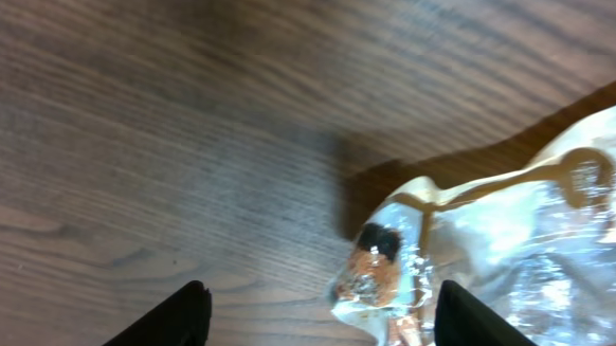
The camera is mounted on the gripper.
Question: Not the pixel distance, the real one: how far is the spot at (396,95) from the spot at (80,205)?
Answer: 155 millimetres

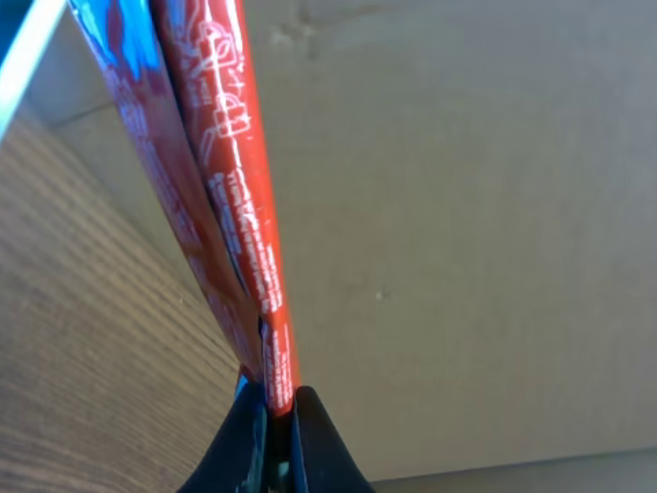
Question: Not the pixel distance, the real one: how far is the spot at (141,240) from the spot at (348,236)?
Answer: 120 millimetres

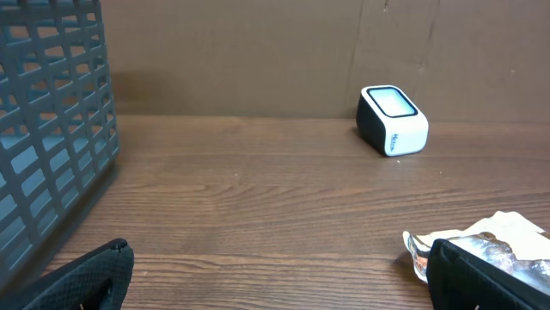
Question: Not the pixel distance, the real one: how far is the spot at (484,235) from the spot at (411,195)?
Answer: 104 millimetres

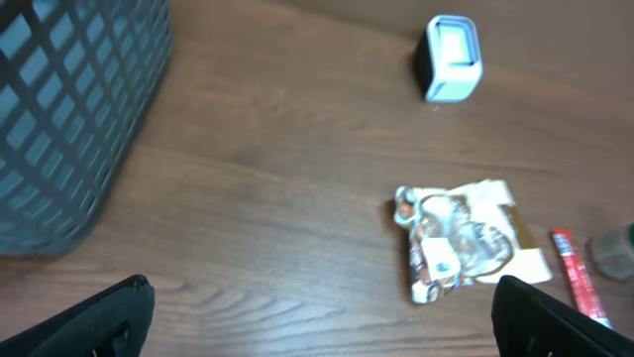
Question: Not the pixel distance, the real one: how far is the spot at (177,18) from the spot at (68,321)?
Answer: 608 millimetres

